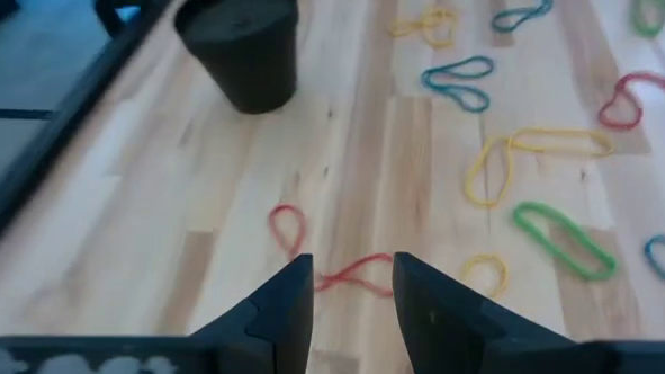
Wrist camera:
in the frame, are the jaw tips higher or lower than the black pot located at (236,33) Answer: The jaw tips are lower in the frame.
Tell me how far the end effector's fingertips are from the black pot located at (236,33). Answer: About 30.2 centimetres straight-line.
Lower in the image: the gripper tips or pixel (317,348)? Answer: In the image, pixel (317,348) appears lower than the gripper tips.
